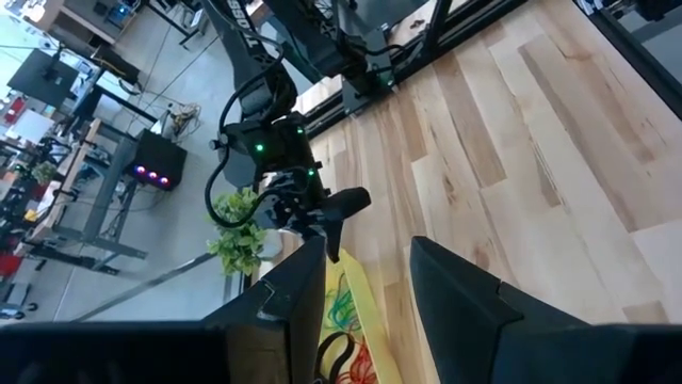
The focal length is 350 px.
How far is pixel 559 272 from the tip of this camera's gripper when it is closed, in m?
0.37

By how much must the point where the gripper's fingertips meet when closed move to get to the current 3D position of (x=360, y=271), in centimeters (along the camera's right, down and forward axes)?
(1.7, 10.2, 43.7)

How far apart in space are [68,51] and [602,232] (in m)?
5.20

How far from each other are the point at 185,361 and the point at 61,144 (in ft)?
14.33

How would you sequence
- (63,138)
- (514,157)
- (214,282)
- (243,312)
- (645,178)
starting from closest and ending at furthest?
(243,312) → (645,178) → (514,157) → (214,282) → (63,138)

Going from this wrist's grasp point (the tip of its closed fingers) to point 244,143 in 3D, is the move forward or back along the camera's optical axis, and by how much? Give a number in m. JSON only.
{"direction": "forward", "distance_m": 0.289}

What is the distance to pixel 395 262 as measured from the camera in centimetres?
53.2

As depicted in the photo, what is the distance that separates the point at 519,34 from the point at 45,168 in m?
3.92

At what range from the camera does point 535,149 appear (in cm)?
46.6

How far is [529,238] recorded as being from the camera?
0.42 metres

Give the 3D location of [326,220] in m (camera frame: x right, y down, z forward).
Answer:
(-0.021, 0.031, 0.424)

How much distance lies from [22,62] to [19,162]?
1.15 m

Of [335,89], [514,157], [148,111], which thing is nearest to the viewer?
[514,157]

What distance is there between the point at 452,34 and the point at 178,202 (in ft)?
11.04

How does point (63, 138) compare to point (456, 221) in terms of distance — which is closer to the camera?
point (456, 221)

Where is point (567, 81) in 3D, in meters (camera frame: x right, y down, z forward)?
(0.312, -0.158, 0.476)

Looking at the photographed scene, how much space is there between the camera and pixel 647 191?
0.37 meters

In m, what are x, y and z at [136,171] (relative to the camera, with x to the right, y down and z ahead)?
(-2.057, -0.238, 3.411)

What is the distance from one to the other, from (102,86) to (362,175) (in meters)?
4.84

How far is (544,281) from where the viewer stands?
39.5 cm

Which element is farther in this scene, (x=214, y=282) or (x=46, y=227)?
(x=46, y=227)

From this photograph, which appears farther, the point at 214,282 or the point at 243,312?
the point at 214,282

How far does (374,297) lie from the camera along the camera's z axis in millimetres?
530

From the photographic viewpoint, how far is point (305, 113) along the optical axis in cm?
85.6

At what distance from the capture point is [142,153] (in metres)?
3.47

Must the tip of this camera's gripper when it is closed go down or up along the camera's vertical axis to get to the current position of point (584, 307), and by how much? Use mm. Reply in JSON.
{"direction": "down", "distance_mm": 100}

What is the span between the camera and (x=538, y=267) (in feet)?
1.33
